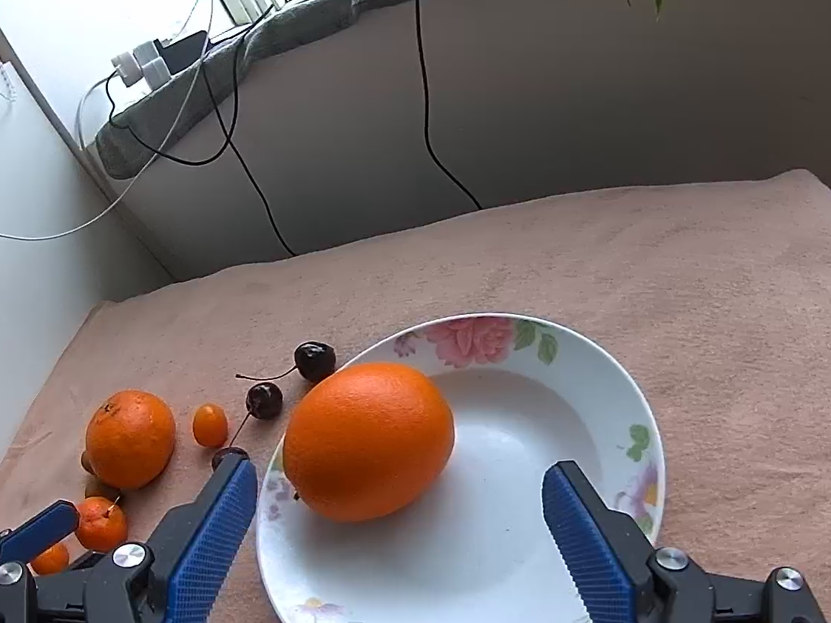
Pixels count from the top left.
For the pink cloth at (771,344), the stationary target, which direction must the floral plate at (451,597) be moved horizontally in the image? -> right
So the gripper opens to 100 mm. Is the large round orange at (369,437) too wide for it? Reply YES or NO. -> NO
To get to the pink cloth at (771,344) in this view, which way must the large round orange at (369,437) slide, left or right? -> right
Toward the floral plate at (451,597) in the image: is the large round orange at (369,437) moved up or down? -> down
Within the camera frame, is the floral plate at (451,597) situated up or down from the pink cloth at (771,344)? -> down
